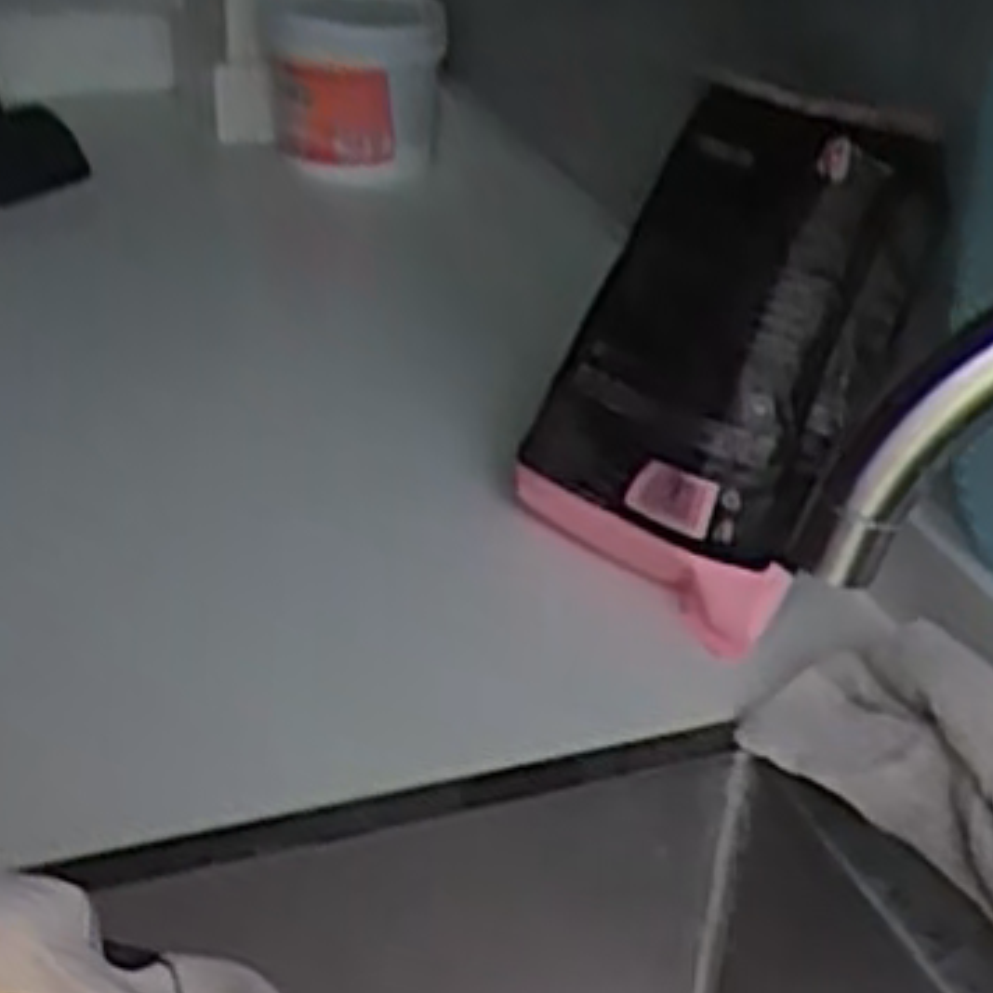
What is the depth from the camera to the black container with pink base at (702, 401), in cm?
89.2
